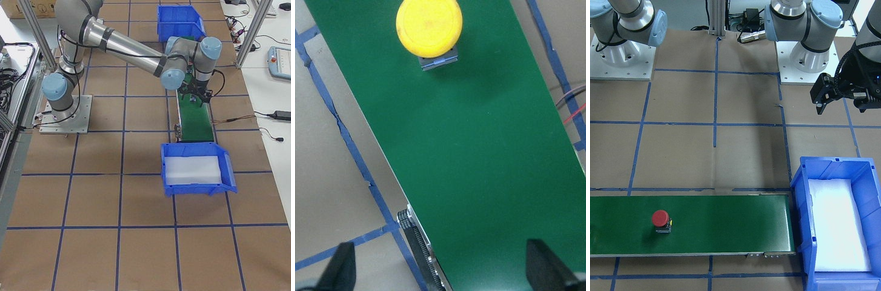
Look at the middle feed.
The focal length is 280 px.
Fingertips: closer than 9cm to the yellow button at (429, 27)? Return a boolean.

false

